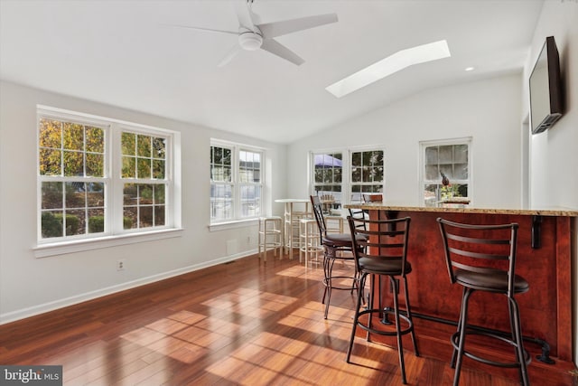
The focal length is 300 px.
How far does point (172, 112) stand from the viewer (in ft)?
13.6

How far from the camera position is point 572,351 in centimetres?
186

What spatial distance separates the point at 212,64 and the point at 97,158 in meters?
1.85

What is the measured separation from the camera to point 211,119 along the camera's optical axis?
4660 millimetres

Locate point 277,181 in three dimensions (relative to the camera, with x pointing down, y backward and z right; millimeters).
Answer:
(-253, -6457, -243)

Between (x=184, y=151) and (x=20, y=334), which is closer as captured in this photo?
(x=20, y=334)

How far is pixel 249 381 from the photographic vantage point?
6.55ft

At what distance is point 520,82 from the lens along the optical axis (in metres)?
4.34

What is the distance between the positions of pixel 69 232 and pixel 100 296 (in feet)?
2.70

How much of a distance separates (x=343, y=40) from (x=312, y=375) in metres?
3.14

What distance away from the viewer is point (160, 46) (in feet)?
9.25

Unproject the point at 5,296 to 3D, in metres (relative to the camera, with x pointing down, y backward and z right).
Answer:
(0.97, -2.82, -2.66)

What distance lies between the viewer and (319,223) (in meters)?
3.49

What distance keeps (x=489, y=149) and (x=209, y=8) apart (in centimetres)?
432

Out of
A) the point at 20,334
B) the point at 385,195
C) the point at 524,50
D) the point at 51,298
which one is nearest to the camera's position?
the point at 20,334

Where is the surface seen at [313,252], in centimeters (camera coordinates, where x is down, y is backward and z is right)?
(118, -593, 49)

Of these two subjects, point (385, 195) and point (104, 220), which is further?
point (385, 195)

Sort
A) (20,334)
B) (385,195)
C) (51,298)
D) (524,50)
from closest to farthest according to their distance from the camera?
(20,334) → (51,298) → (524,50) → (385,195)

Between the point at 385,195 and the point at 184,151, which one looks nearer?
the point at 184,151

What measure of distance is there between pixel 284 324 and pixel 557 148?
2.72 metres

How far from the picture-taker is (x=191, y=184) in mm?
4660

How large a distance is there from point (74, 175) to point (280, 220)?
11.1 feet

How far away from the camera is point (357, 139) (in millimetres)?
5746
